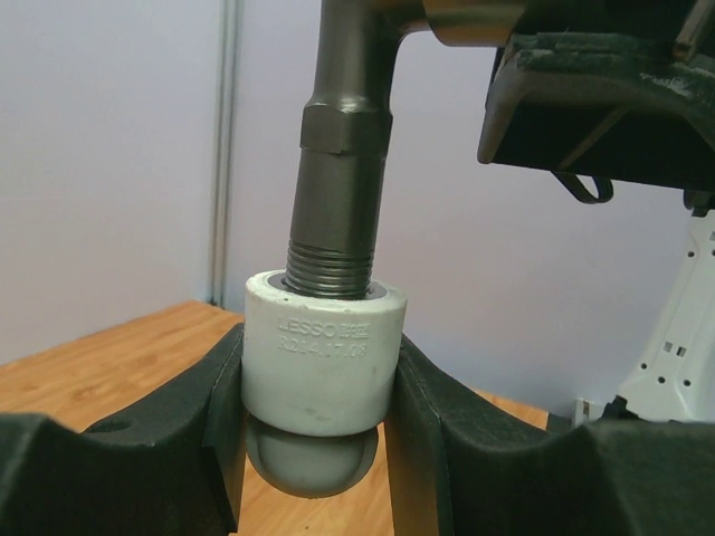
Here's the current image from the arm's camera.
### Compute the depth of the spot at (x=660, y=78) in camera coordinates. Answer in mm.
102 millimeters

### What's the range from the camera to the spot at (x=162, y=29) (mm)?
779 millimeters

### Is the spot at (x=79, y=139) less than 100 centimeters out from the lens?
Yep

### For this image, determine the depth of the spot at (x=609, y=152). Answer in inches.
5.6 inches

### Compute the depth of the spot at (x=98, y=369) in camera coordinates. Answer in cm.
68.0 centimeters

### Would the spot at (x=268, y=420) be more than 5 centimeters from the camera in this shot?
Yep

